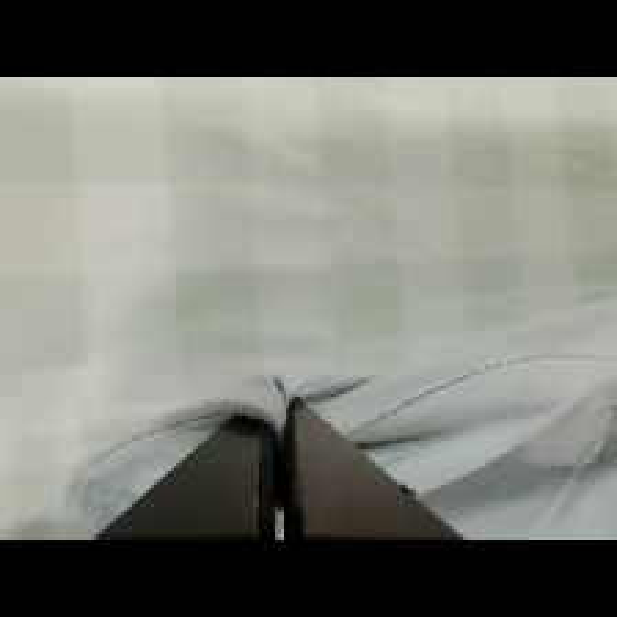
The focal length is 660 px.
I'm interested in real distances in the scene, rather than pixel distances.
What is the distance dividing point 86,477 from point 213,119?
0.17 meters

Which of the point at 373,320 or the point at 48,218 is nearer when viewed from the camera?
the point at 48,218

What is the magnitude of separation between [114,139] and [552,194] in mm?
244

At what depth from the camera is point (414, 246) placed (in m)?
0.34

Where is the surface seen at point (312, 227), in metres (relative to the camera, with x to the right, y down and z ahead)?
(0.012, -0.044, 0.320)

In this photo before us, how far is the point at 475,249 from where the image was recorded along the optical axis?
1.164ft

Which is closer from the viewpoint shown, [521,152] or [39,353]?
[39,353]

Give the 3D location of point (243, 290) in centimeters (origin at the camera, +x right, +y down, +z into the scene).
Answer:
(-2.0, -1.3, 30.4)

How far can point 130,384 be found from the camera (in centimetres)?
28.1

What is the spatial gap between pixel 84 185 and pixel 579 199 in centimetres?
27.8

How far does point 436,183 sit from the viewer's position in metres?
0.35

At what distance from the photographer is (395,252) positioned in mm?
336

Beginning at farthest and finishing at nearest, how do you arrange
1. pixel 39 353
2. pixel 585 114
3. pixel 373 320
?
1. pixel 585 114
2. pixel 373 320
3. pixel 39 353

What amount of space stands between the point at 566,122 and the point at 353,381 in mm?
206

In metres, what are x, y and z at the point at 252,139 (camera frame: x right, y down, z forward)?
(-0.017, -0.085, 0.313)

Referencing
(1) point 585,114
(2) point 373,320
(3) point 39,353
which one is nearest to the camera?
(3) point 39,353

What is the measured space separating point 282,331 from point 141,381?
6.8cm

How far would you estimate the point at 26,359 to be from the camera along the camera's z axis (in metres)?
0.27

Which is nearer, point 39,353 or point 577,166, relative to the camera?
point 39,353

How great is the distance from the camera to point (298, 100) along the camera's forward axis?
0.32m

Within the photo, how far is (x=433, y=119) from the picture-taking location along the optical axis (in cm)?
35.2

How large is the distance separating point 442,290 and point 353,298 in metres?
0.05

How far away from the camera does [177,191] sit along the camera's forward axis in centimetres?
29.7
